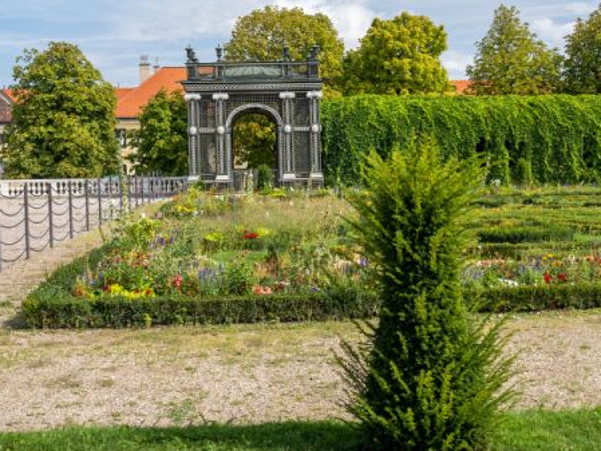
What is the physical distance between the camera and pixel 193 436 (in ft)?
18.7

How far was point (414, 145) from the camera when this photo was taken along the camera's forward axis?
5414 mm

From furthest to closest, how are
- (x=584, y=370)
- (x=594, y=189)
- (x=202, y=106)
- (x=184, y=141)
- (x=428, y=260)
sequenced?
(x=184, y=141) > (x=202, y=106) > (x=594, y=189) > (x=584, y=370) > (x=428, y=260)

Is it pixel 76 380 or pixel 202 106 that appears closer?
pixel 76 380

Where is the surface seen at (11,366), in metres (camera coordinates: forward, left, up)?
(8.21, 2.76, -1.34)

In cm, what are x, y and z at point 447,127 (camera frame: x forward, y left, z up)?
(3464, -615, 408)

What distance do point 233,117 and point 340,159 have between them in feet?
16.2

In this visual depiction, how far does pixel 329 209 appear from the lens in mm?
17857

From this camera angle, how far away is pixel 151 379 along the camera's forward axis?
7567mm

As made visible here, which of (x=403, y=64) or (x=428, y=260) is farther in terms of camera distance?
(x=403, y=64)

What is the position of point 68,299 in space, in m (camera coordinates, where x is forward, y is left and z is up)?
(9.95, 2.70, -0.85)

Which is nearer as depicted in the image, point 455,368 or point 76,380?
point 455,368

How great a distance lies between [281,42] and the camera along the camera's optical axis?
1911 inches

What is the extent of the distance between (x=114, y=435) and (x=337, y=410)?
1.69 metres

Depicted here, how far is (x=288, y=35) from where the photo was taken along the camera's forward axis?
4819cm

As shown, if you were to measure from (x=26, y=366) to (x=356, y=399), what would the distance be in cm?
411

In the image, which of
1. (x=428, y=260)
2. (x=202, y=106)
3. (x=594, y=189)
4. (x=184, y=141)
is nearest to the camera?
(x=428, y=260)

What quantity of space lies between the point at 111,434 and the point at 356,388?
1720 mm

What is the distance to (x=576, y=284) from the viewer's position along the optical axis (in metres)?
10.2

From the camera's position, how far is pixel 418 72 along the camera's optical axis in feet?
145

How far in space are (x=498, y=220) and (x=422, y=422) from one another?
1312 cm

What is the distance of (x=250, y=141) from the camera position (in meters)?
45.4

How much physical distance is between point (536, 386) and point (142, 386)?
131 inches
